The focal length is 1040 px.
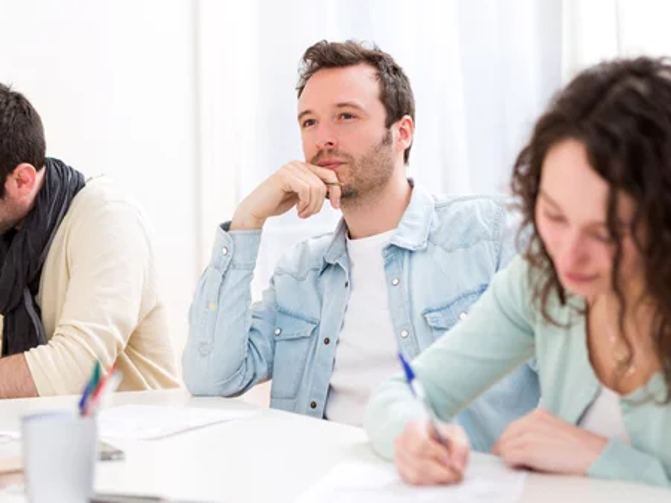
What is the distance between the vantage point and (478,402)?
6.23 feet

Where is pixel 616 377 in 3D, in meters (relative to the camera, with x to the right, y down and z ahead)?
(0.34, 0.15, 1.26)

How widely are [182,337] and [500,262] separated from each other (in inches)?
77.7

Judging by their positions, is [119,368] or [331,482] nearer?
[331,482]

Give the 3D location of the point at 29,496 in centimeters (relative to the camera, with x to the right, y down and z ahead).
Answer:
(-29, 23, 100)

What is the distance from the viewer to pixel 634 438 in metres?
1.20

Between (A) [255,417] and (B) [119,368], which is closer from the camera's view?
(A) [255,417]

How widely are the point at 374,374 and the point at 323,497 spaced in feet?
3.17

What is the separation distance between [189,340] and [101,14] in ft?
6.52

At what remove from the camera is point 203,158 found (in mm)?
3718

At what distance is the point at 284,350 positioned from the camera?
6.86 ft

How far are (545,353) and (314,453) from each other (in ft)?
1.07

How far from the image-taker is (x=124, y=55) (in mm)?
3663

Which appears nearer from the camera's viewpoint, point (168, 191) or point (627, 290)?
point (627, 290)

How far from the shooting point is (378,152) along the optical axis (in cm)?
221

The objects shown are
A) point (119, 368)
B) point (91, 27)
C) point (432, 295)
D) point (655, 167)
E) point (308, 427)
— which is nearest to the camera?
point (655, 167)

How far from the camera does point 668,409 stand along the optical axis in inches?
45.8

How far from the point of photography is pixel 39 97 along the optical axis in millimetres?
3500

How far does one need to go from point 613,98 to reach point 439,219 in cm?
105

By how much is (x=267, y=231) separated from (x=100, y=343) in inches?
55.8

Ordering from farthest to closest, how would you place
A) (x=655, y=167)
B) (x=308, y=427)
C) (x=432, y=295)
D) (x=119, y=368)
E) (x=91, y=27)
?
(x=91, y=27), (x=119, y=368), (x=432, y=295), (x=308, y=427), (x=655, y=167)

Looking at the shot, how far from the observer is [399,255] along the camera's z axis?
81.4 inches

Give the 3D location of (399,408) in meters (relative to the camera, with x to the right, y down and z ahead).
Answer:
(0.08, 0.20, 1.31)
